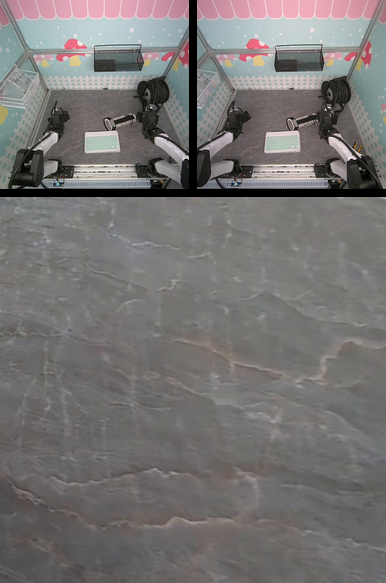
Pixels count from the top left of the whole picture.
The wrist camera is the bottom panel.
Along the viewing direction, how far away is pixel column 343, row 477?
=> 29.7 centimeters
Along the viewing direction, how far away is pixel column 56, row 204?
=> 35.6 centimeters
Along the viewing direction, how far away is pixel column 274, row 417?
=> 30.1 centimeters
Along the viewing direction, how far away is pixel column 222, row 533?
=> 25.6 centimeters
